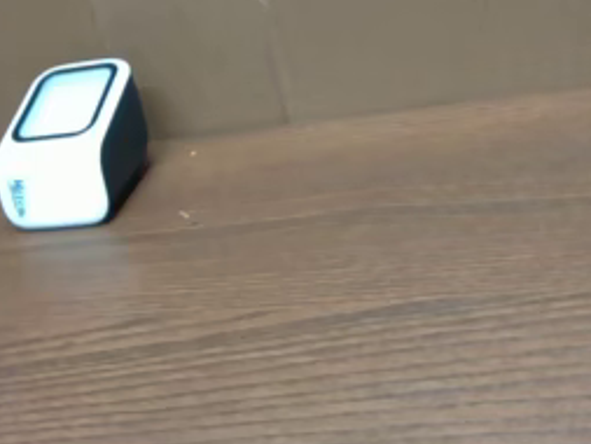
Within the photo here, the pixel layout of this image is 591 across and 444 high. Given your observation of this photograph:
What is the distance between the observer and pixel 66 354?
44.1cm

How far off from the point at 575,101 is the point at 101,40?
40.1cm

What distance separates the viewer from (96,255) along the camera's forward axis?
1.738 feet

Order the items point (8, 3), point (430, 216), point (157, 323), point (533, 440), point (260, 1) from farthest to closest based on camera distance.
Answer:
point (8, 3)
point (260, 1)
point (430, 216)
point (157, 323)
point (533, 440)

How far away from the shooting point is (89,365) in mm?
426

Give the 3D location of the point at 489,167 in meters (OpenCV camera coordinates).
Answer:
(0.134, -0.038, 0.520)

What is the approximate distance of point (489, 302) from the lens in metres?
0.40

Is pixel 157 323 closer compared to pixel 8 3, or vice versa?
pixel 157 323

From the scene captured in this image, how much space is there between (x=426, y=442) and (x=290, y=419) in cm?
6.5

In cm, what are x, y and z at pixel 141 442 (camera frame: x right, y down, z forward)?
(-7.2, 10.3, 36.8)

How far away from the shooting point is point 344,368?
38.2 centimetres

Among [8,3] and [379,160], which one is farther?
[8,3]

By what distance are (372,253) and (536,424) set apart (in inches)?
6.27

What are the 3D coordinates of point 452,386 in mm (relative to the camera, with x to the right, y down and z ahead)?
(72, 75, 356)

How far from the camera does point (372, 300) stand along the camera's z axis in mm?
423

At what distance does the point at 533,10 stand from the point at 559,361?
321 mm

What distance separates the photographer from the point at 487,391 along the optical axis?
13.70 inches

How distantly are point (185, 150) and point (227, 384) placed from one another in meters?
0.31

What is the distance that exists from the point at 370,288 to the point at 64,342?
0.18m

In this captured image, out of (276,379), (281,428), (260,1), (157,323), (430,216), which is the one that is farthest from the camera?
(260,1)

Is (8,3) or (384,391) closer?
(384,391)

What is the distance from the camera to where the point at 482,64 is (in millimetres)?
603

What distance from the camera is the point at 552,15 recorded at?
1.873ft
